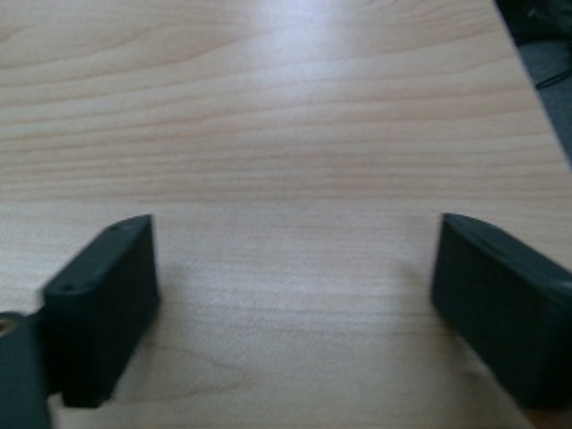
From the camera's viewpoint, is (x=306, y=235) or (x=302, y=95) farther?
(x=302, y=95)

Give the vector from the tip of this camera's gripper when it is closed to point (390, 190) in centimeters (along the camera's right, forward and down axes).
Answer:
(3.0, 0.9, -1.4)

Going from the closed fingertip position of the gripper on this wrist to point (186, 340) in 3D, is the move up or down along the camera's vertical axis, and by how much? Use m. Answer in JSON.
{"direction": "down", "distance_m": 0.026}

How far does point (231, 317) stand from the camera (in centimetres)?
10.1

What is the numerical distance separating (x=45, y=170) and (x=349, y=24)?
12.8 cm

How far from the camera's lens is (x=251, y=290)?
10.4cm

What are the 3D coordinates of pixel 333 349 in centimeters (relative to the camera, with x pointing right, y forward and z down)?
(1.2, 9.8, 3.4)

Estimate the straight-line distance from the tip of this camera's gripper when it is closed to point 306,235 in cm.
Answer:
0.4

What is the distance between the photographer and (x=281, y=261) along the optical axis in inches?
4.28

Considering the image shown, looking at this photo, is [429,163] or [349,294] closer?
[349,294]

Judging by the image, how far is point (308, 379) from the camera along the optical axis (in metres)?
0.094

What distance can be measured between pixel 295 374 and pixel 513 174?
0.305 feet

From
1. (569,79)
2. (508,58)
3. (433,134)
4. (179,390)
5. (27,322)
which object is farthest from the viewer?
(569,79)

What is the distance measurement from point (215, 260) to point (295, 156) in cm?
4.3

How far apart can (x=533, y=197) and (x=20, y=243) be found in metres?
0.154

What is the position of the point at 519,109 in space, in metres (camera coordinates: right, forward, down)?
(0.082, 0.141, -0.037)

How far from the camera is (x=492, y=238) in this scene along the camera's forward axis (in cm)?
7.8

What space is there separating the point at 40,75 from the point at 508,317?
0.165m

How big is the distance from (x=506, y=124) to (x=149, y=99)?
0.125m

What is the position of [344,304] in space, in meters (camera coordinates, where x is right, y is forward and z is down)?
(0.015, 0.104, 0.024)

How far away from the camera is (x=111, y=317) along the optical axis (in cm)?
6.6

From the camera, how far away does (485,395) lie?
95 mm

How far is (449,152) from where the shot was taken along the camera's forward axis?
13.0 centimetres

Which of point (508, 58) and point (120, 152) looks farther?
point (508, 58)

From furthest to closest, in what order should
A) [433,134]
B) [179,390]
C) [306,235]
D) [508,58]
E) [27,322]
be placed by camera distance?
[508,58] > [433,134] > [306,235] > [179,390] > [27,322]

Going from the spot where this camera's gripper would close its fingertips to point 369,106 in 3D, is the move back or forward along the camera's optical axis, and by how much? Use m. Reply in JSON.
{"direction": "forward", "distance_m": 0.026}

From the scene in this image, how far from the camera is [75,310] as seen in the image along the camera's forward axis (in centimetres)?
5.9
